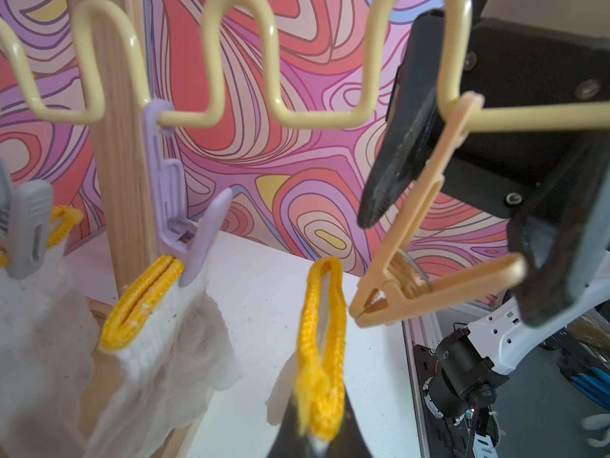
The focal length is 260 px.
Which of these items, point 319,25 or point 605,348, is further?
point 605,348

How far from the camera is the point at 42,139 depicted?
18.24 inches

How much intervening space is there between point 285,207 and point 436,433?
0.53m

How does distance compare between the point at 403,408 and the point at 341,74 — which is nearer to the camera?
the point at 403,408

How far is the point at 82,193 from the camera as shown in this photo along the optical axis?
558mm

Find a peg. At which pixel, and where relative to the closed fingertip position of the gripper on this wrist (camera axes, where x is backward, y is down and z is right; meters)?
(416, 274), offset (0.012, -0.035, 0.033)

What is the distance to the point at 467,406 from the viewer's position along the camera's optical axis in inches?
15.77

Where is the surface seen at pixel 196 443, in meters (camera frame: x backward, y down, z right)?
(-0.339, 0.257, -0.138)

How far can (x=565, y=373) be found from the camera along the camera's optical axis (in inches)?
21.65

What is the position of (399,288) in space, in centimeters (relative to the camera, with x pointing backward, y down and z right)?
(-8.5, 1.9, 3.2)

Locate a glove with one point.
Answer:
(323, 337)

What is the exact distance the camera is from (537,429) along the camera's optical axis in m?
0.45

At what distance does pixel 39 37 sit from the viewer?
1.374ft

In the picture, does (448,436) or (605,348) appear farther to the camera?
(605,348)

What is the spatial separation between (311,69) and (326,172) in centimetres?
20.5

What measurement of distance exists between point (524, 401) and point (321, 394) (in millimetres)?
658

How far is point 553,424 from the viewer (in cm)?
46.0

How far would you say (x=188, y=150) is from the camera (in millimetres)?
666

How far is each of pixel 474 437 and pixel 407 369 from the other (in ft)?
0.43
